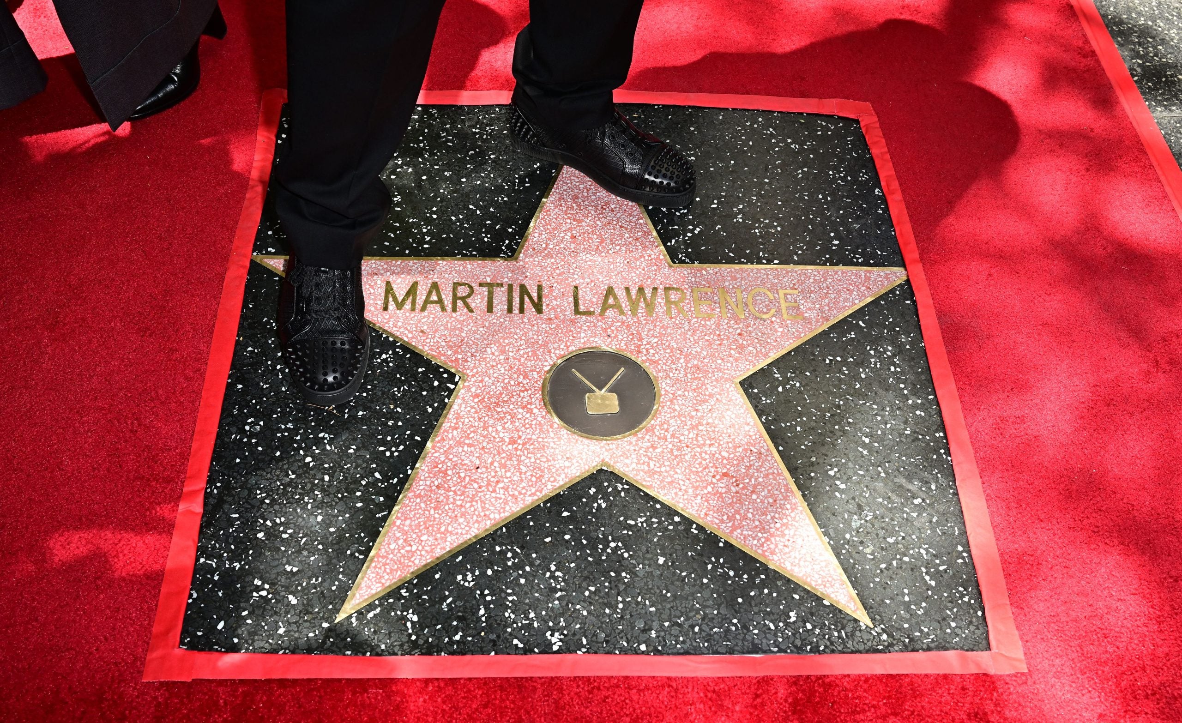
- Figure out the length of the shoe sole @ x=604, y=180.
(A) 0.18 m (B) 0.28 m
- B
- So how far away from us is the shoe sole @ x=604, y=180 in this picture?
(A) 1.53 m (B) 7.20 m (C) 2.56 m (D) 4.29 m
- A
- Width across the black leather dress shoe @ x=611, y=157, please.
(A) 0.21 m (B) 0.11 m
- B
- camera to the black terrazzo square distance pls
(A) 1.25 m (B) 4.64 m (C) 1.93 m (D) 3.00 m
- A
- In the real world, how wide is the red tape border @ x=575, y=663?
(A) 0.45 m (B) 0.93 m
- B
